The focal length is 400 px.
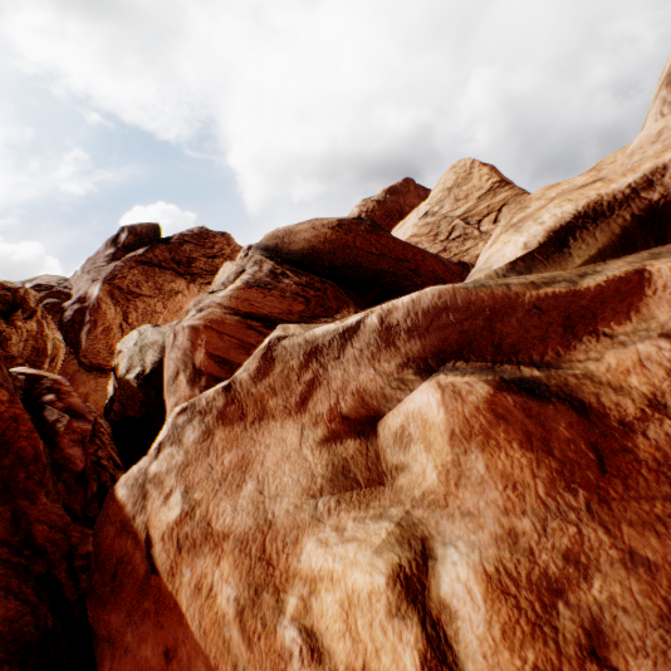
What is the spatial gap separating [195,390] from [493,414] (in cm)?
681

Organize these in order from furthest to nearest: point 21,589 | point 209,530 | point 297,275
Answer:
1. point 297,275
2. point 21,589
3. point 209,530

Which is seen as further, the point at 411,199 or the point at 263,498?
the point at 411,199

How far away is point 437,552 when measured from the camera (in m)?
3.27

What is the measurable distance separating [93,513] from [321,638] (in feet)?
22.8

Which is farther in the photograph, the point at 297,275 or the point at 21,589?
the point at 297,275

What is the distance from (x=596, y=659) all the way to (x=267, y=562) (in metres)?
2.91

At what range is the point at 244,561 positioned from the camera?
427 centimetres

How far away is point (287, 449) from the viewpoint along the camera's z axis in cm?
503

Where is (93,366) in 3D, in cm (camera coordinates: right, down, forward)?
(-1784, 226, 3074)

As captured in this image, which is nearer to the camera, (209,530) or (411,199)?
(209,530)

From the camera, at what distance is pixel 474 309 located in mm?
3929

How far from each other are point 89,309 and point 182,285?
284 inches

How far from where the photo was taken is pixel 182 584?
4.52 meters

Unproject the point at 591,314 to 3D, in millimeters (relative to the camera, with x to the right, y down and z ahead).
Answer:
(2190, -179, 3331)

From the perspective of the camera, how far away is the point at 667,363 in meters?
2.94

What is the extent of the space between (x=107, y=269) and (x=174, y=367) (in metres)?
29.5

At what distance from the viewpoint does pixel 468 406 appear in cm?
343

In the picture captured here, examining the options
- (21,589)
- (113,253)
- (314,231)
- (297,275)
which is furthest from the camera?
(113,253)

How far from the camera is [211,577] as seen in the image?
4341 mm

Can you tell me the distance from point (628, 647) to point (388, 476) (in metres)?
2.25

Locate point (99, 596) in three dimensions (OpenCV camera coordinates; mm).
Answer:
(-2738, 3043, 4861)

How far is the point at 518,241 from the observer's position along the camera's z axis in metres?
4.56
